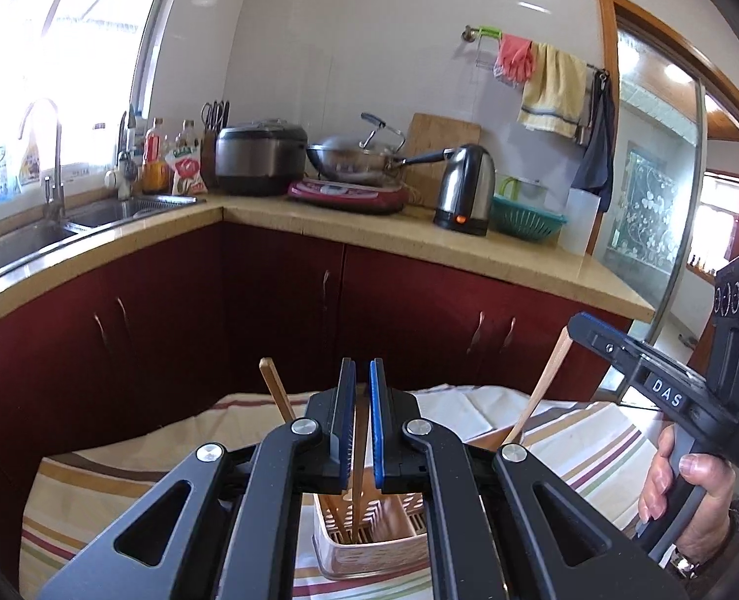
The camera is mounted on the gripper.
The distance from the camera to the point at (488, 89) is 33 inches.
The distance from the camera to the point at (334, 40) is 36 inches.
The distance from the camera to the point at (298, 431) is 3 inches.
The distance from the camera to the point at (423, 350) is 27 inches.
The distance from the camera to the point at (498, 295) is 23 inches.
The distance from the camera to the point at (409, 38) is 33 inches.
